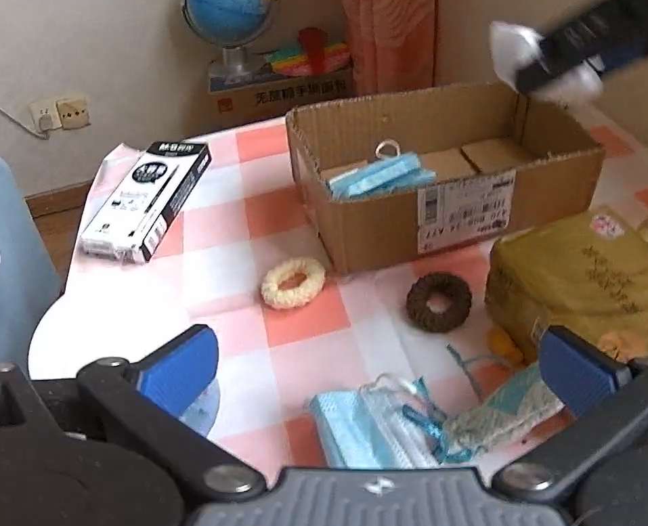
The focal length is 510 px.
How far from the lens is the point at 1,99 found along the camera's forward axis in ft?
3.699

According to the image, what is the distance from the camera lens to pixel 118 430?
0.256 ft

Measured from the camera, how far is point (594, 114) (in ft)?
1.633

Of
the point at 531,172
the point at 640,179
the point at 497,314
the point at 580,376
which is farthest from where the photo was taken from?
the point at 640,179

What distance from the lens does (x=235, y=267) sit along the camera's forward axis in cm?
38.0

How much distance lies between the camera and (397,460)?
0.746 ft

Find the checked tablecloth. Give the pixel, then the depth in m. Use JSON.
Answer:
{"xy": [311, 321], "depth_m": 0.334}

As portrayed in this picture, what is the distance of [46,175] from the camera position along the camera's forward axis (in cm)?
131.6

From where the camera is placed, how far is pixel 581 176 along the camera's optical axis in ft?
1.138

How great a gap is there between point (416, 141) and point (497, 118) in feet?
0.278

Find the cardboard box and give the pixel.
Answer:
(446, 176)

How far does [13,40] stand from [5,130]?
0.266m

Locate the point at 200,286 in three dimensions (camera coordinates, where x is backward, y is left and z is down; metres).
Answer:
(-0.370, 0.092, 0.018)

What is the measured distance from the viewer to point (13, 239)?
0.754 meters

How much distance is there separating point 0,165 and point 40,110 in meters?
0.567

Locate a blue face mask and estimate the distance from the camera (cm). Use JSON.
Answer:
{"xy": [368, 430], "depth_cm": 24.1}

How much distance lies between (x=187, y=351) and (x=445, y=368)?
20.8 centimetres

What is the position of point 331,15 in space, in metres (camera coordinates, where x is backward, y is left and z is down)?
(-1.203, -0.009, -0.641)

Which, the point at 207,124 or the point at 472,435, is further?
the point at 207,124

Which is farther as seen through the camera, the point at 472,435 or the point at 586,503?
the point at 472,435
